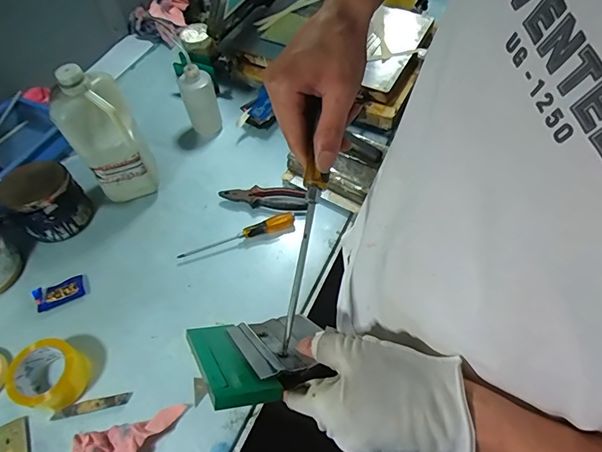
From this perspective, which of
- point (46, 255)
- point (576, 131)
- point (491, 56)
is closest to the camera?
point (576, 131)

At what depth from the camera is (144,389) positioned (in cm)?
67.8

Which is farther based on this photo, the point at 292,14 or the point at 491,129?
the point at 292,14

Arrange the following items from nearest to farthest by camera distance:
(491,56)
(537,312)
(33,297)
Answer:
(491,56)
(537,312)
(33,297)

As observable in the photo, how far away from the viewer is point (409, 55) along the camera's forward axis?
988mm

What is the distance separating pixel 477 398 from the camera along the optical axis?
0.269 meters

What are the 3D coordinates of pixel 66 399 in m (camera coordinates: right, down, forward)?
(-0.386, 0.286, 0.664)

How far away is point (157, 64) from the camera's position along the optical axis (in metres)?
1.189

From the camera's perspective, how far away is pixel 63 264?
0.824m

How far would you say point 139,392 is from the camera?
0.676 m

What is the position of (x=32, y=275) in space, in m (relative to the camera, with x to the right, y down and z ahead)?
(-0.539, 0.100, 0.808)

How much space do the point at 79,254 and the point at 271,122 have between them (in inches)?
20.57

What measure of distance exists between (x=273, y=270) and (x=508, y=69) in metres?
0.653

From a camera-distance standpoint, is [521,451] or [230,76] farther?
[230,76]

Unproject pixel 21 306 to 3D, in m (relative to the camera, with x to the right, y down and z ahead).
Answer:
(-0.538, 0.155, 0.775)

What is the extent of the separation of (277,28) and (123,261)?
0.721 metres

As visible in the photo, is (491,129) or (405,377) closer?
(491,129)

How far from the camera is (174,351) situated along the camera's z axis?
0.716 meters

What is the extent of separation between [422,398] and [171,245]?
65.7 cm

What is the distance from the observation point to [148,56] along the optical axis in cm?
122.0

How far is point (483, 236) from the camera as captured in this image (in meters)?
0.228

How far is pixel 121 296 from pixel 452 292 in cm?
68.6

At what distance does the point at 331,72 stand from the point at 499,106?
0.505 feet
